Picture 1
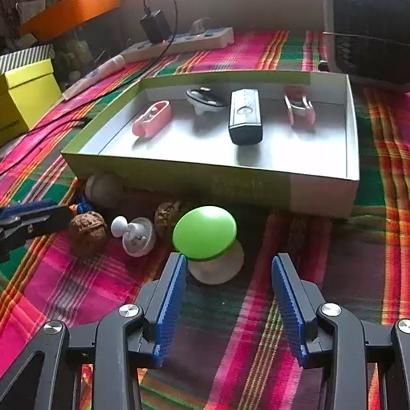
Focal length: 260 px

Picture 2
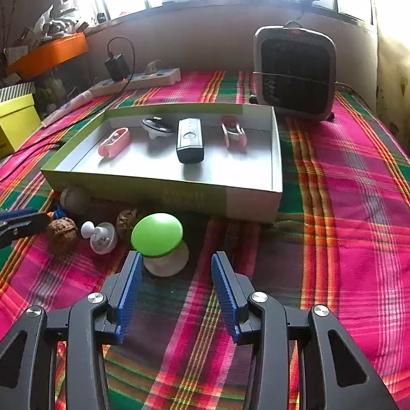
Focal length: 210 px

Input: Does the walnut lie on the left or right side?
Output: left
